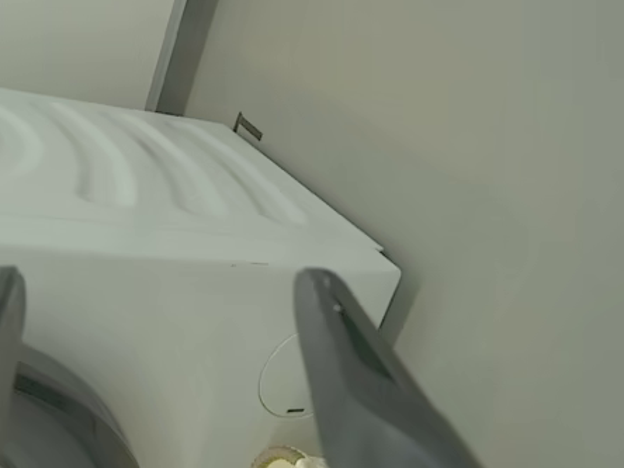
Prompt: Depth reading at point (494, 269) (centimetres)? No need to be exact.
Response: 59 centimeters

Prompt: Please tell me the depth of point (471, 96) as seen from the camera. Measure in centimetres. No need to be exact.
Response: 63 centimeters

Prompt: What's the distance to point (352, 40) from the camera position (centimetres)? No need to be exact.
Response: 77 centimeters

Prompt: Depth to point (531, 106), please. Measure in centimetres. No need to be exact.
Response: 58 centimeters

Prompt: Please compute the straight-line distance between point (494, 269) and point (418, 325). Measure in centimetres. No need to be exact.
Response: 9 centimeters

